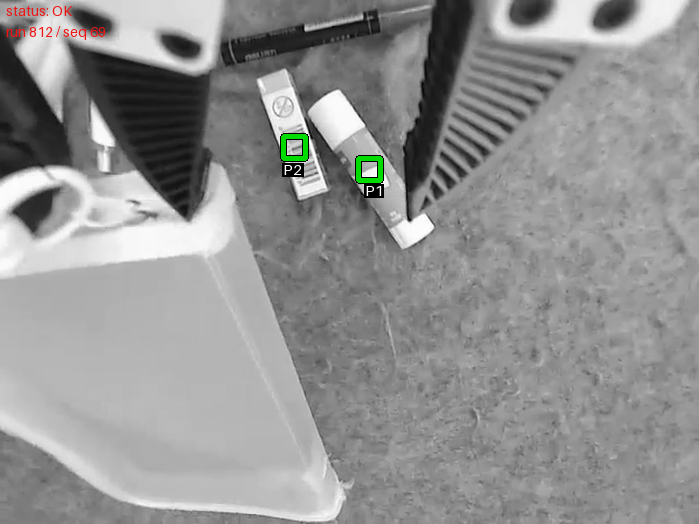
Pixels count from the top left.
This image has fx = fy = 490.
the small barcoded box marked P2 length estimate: 6 centimetres
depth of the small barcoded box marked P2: 24 centimetres
